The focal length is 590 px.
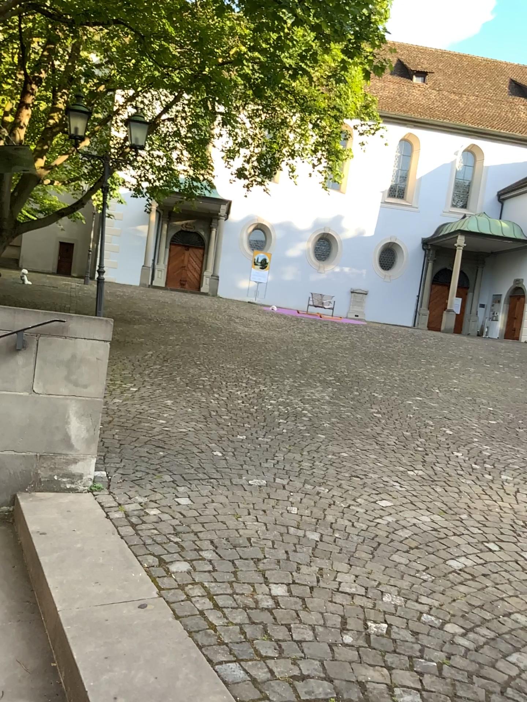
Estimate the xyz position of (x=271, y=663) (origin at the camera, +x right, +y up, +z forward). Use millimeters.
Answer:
(28, -956, 1752)

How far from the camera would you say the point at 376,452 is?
4691mm

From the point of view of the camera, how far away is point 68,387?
3059 mm

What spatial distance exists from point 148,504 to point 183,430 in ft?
5.18

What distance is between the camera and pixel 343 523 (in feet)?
10.0

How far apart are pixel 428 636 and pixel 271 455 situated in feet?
7.27

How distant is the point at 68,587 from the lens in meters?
2.05

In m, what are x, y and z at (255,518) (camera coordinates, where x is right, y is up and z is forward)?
(-0.04, -0.88, 2.96)

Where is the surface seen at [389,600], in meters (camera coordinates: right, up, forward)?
(0.49, -1.00, 2.28)

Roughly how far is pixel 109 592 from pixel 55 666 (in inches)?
11.4

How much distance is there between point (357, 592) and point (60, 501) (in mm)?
1474

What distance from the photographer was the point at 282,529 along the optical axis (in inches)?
113

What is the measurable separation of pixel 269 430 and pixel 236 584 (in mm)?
2675

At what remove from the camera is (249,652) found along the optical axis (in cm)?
179

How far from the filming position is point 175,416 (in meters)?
4.88

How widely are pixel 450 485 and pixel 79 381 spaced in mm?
2562

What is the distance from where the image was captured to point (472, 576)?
263 centimetres

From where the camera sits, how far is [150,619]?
188 cm
